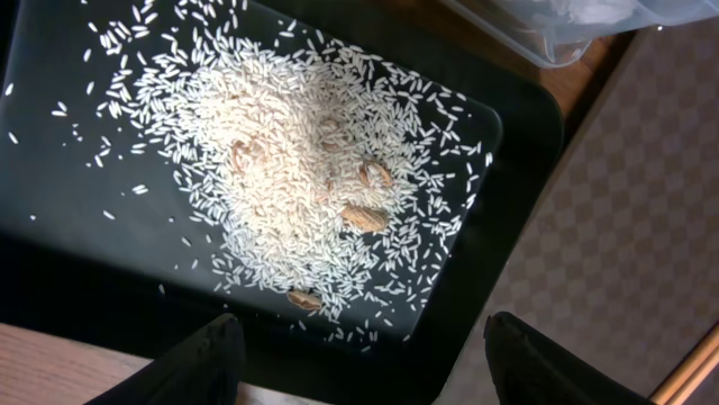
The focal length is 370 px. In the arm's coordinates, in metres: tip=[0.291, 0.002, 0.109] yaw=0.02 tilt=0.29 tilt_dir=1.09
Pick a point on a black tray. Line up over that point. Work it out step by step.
Black tray: pixel (93, 303)
Going straight down, the gripper lands at: (333, 221)
Offset right in the picture: about -0.124 m
Offset up in the picture: about -0.037 m
Picture right, in the arm's axes = (cos(yaw), sin(yaw)) = (cos(0.02), sin(0.02)) = (1.000, 0.020)
Picture up, in the arm's axes = (-sin(yaw), cos(yaw)) = (-0.020, 1.000)
Move = offset right * picture right + offset up * picture up = -0.124 * (1.000, 0.020) + (-0.037) * (-0.020, 1.000) = (-0.123, -0.039) m
Goal = tip + move = (0.291, 0.002) + (-0.123, -0.039) = (0.168, -0.037) m
Distance to move = sqrt((-0.123)^2 + (-0.039)^2) = 0.129 m
Lined up to begin with (within 0.02 m)? 0.129 >= 0.02, so no
